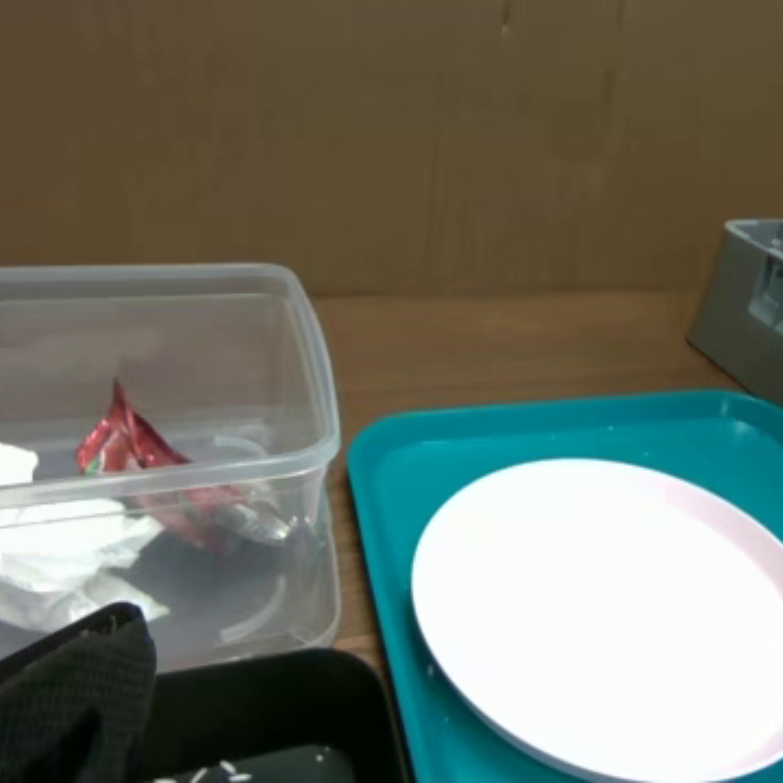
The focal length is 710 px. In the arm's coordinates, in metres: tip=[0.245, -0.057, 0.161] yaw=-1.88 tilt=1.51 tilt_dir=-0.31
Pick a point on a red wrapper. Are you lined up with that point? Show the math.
Red wrapper: at (122, 446)
Where the gripper would land, going straight down: below the image
Offset right in the image: about -0.170 m
Offset up in the image: about 0.224 m
Image right, in the arm's axes = (cos(yaw), sin(yaw)) = (cos(-1.88), sin(-1.88)) = (-0.304, -0.953)
Image up, in the arm's axes = (-sin(yaw), cos(yaw)) = (0.953, -0.304)
Move = offset right * image right + offset up * image up = -0.170 * (-0.304, -0.953) + 0.224 * (0.953, -0.304) = (0.265, 0.094) m
Goal = tip + move = (0.245, -0.057) + (0.265, 0.094) = (0.510, 0.037) m
Distance to move = sqrt(0.265^2 + 0.094^2) = 0.281 m
Lined up (within 0.02 m)? 0.281 >= 0.02, so no
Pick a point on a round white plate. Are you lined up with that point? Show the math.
Round white plate: at (625, 616)
Where the gripper would land, going straight down: below the image
Offset right in the image: about 0.079 m
Offset up in the image: about 0.164 m
Image right, in the arm's axes = (cos(yaw), sin(yaw)) = (cos(-1.88), sin(-1.88)) = (-0.304, -0.953)
Image up, in the arm's axes = (-sin(yaw), cos(yaw)) = (0.953, -0.304)
Move = offset right * image right + offset up * image up = 0.079 * (-0.304, -0.953) + 0.164 * (0.953, -0.304) = (0.132, -0.125) m
Goal = tip + move = (0.245, -0.057) + (0.132, -0.125) = (0.377, -0.182) m
Distance to move = sqrt(0.132^2 + (-0.125)^2) = 0.182 m
Lined up (within 0.02 m)? 0.182 >= 0.02, so no
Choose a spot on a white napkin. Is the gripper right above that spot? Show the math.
White napkin: at (16, 562)
Where the gripper would land, going straight down: below the image
Offset right in the image: about -0.169 m
Offset up in the image: about 0.135 m
Image right, in the arm's axes = (cos(yaw), sin(yaw)) = (cos(-1.88), sin(-1.88)) = (-0.304, -0.953)
Image up, in the arm's axes = (-sin(yaw), cos(yaw)) = (0.953, -0.304)
Move = offset right * image right + offset up * image up = -0.169 * (-0.304, -0.953) + 0.135 * (0.953, -0.304) = (0.180, 0.120) m
Goal = tip + move = (0.245, -0.057) + (0.180, 0.120) = (0.425, 0.063) m
Distance to move = sqrt(0.180^2 + 0.120^2) = 0.216 m
Lined up (within 0.02 m)? 0.216 >= 0.02, so no
